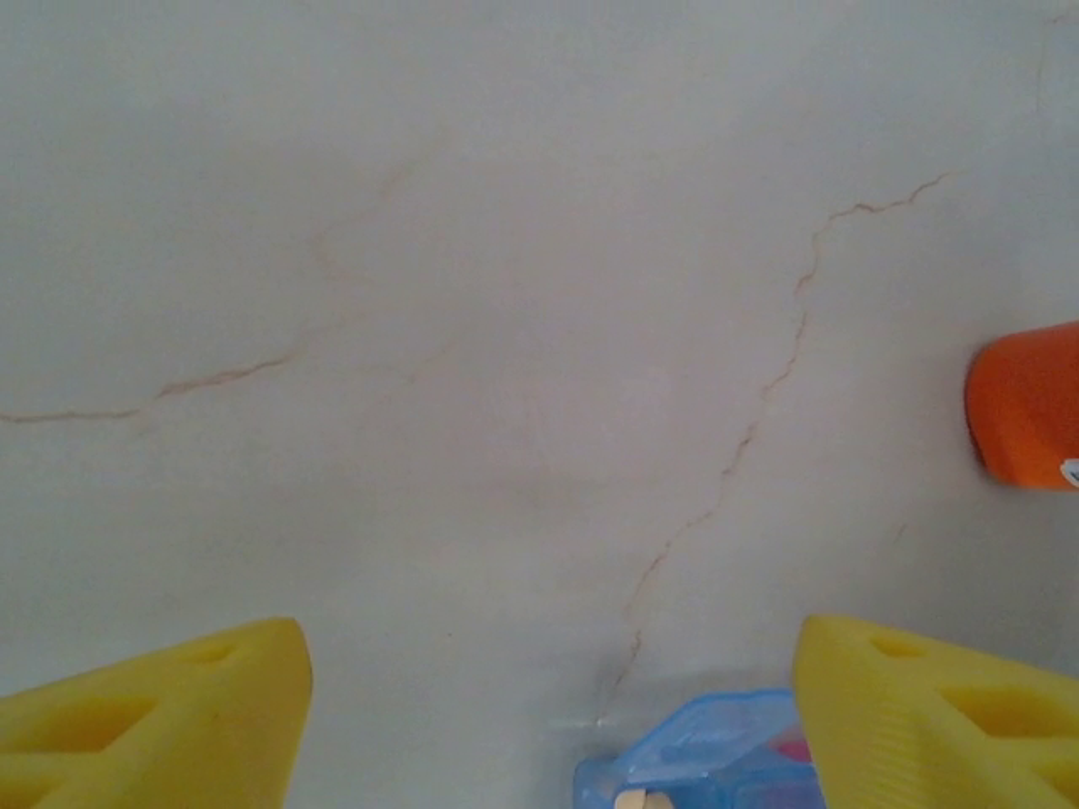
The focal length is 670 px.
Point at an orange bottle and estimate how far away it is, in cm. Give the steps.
Location: (1024, 375)
Edges: (1022, 332), (1022, 486)
Apparent span = 486 - 332 = 154 px
True span ≈ 5.0 cm
Depth = focal length × true span / apparent span = 670 × 5.0 / 154 = 21.8 cm
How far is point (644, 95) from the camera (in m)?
0.195
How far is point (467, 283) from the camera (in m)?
0.165
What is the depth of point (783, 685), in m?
0.177
